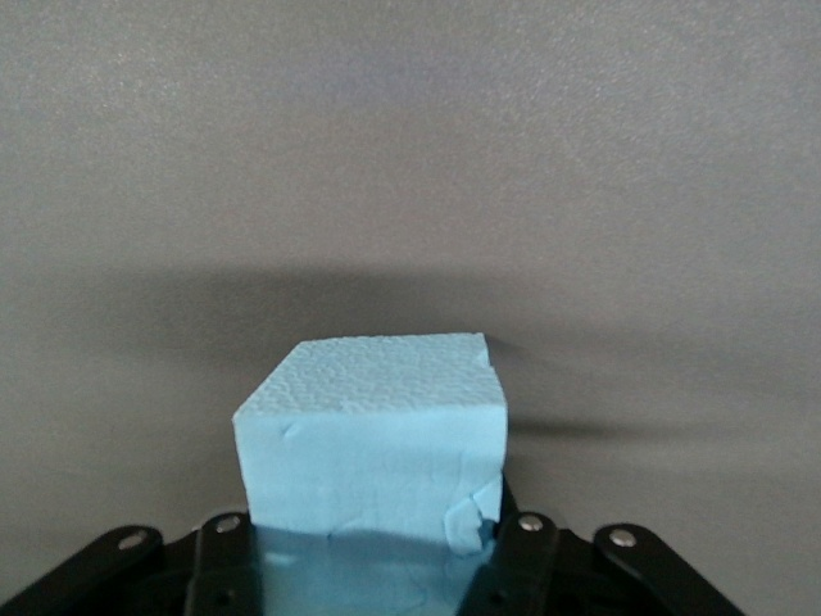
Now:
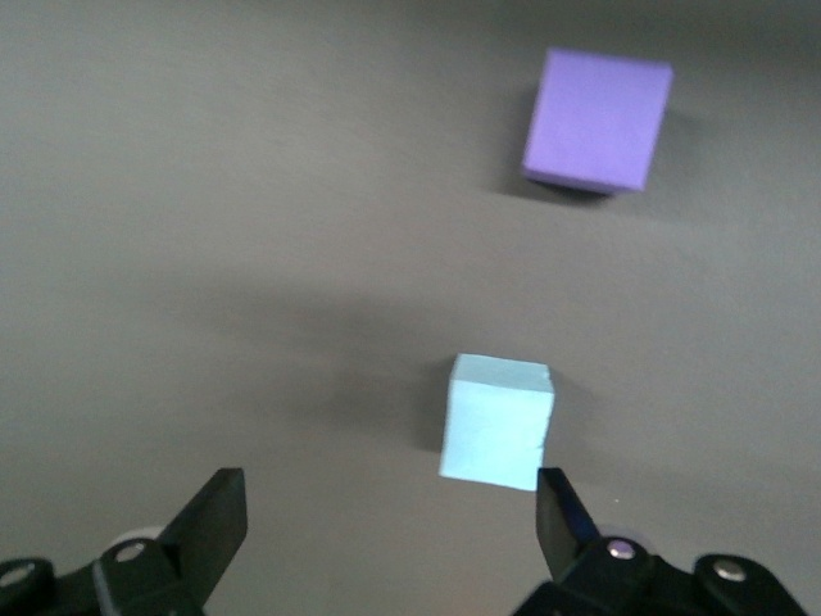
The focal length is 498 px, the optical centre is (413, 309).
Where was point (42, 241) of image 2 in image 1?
out of view
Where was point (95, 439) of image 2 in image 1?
out of view
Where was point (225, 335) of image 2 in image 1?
out of view
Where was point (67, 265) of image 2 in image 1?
out of view
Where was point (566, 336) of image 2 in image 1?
[456, 255]
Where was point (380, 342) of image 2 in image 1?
[90, 323]
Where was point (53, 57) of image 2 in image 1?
out of view
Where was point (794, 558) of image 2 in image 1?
out of view
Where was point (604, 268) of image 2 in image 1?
[514, 88]
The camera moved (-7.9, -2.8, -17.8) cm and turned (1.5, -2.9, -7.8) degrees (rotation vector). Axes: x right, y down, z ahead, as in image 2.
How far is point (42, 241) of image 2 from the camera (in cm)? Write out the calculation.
Same point in image 1: out of view, so can't triangulate
Depth by eye ~ 39.0 cm
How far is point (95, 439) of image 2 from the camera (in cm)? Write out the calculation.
Same point in image 1: out of view, so can't triangulate
Depth by eye ~ 41.3 cm
